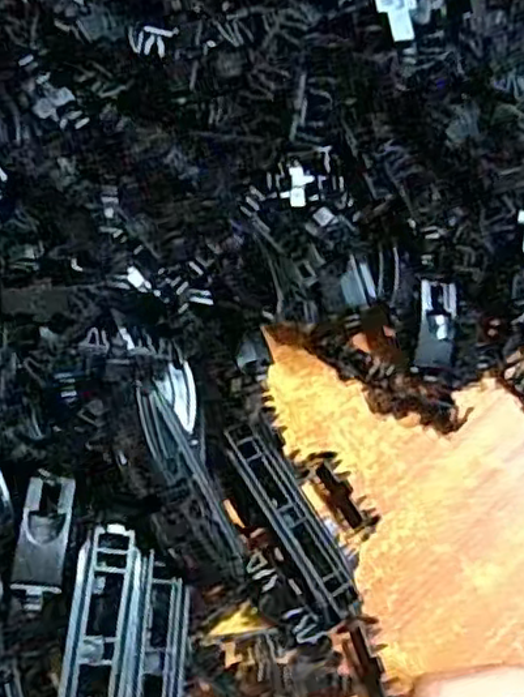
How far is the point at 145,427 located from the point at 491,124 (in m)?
0.168

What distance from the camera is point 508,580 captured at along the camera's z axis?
287 mm

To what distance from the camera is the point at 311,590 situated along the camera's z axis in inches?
10.61

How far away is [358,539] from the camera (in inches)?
11.42

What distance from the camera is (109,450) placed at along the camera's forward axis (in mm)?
262

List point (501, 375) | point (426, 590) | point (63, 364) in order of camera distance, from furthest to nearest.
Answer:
1. point (501, 375)
2. point (426, 590)
3. point (63, 364)

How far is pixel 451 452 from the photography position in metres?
0.307

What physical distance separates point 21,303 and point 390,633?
0.169m

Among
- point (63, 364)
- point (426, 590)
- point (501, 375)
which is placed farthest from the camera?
point (501, 375)

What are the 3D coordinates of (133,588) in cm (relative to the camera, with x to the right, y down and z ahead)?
(-4.1, 7.7, 26.1)

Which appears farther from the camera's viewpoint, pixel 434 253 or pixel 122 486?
pixel 434 253

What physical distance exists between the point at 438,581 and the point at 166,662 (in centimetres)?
9.9

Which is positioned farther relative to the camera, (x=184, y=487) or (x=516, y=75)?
(x=516, y=75)

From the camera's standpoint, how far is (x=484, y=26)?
285 mm

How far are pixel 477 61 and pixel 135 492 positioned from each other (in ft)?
0.619

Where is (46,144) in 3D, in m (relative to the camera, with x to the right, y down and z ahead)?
(-0.073, -0.069, 0.265)

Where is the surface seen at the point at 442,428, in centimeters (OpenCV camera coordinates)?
(7.0, 3.1, 30.9)

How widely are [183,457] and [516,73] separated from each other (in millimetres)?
188

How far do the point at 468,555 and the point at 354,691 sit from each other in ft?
0.205

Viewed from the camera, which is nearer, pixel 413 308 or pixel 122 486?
pixel 122 486

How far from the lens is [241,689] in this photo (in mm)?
270

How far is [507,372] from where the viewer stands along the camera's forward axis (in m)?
0.317

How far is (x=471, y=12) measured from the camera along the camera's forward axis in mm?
284
